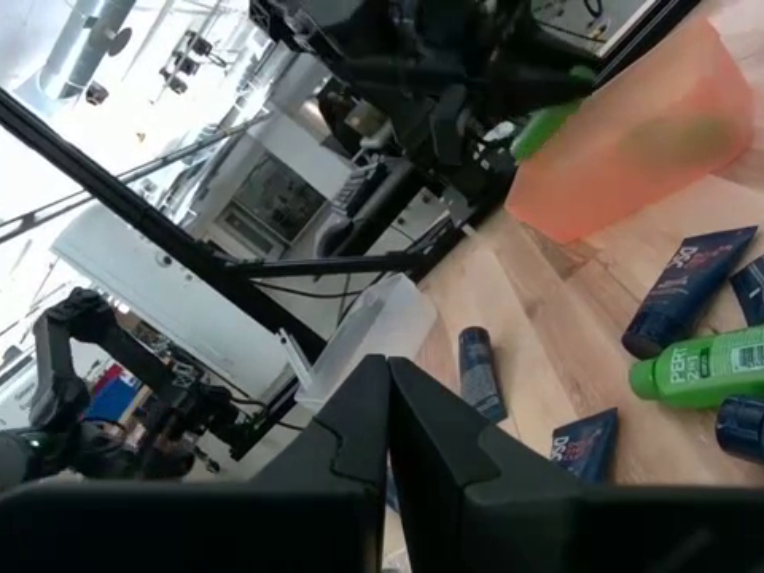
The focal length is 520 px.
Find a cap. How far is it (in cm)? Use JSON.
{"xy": [742, 411], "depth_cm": 22.3}
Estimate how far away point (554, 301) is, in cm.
44.9
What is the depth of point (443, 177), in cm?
73.2
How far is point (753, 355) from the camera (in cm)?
23.5
